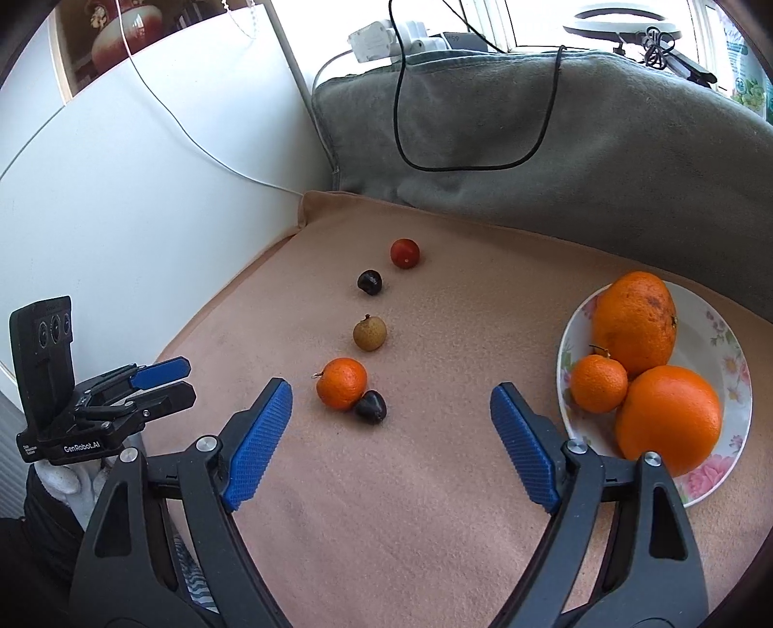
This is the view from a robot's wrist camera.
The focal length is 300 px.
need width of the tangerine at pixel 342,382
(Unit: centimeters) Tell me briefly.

Just about 4.2cm.

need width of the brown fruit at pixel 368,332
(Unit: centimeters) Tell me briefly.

Just about 3.0cm.

